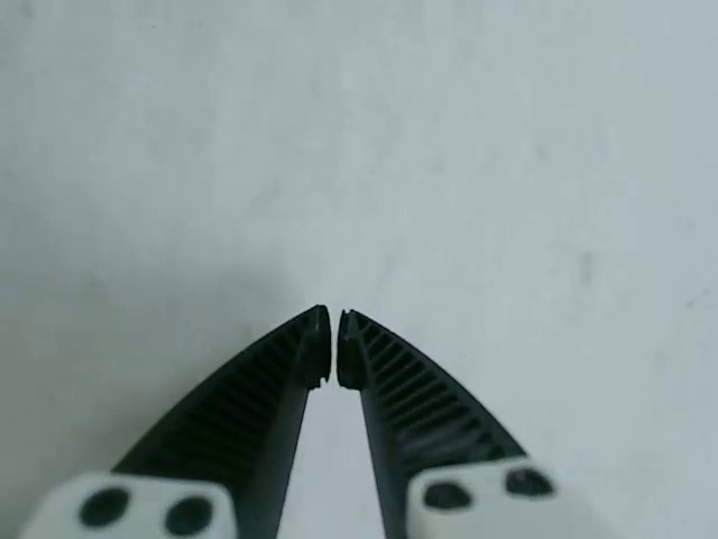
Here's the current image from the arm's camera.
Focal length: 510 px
measured depth of the spot at (x=185, y=79):
16 centimeters
straight-line distance the spot at (x=244, y=64) to the spot at (x=627, y=190):
17 centimeters
depth order the spot at (x=112, y=63) vs the spot at (x=497, y=125) - farther:
The spot at (x=497, y=125)
the spot at (x=104, y=262) depth from viewpoint:
15 centimeters
lens-to-spot at (x=627, y=190) distance:
22 centimeters
the spot at (x=148, y=118) z-depth:
16 centimeters
the spot at (x=244, y=64) observed depth:
17 centimeters
